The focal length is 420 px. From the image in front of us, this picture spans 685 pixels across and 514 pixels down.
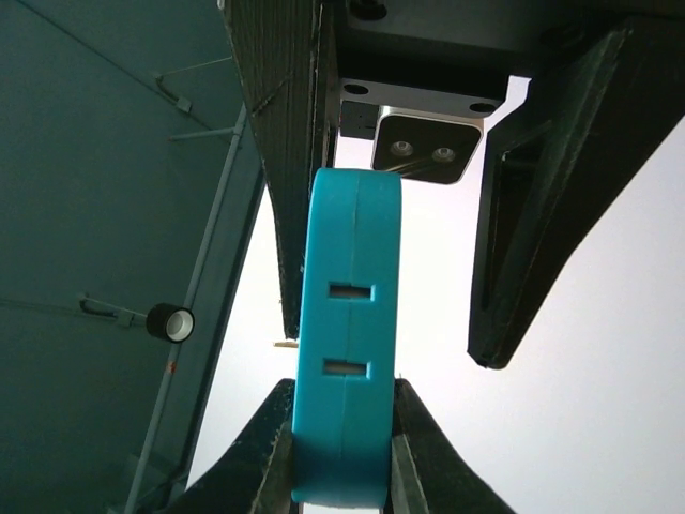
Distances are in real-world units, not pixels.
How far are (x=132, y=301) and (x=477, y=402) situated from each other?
8.004ft

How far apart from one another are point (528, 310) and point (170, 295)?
2.862 m

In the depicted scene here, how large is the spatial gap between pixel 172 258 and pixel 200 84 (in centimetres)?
119.1

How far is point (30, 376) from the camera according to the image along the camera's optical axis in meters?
2.115

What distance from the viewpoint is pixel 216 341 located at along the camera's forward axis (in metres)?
2.970

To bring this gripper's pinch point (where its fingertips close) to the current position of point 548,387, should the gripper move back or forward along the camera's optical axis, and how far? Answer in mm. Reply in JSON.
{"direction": "forward", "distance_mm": 414}

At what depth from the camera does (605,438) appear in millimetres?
470

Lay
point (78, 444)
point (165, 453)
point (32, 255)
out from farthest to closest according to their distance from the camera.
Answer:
point (165, 453) → point (78, 444) → point (32, 255)

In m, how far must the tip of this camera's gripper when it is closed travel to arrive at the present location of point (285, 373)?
0.645

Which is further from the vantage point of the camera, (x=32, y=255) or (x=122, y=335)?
(x=122, y=335)

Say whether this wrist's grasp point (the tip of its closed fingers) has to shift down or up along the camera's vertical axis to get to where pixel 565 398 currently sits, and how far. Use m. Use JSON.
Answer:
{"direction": "down", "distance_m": 0.140}

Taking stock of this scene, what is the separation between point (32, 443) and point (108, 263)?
0.986m

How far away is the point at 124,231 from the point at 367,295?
2.715 meters

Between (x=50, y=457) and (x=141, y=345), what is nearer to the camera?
(x=50, y=457)

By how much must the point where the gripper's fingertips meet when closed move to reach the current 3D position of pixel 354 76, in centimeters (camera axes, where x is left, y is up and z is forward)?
(-0.3, 7.7, 0.8)

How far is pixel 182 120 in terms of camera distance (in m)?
2.749

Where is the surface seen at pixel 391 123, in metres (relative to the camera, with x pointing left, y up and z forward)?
(-0.021, 0.052, 0.167)

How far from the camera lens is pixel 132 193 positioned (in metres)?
2.502

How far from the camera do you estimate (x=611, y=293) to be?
504mm

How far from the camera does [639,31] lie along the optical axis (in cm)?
6.3

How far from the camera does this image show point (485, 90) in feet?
0.338

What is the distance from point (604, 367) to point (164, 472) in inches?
113.07

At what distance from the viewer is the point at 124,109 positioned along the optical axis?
2.454 metres

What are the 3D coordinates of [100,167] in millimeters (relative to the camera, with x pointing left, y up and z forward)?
(1352, 488, 2353)

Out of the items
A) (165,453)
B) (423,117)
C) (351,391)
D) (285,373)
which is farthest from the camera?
(165,453)

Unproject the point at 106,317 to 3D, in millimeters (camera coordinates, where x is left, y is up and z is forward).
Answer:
(1335, -365, 2389)

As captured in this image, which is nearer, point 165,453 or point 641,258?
point 641,258
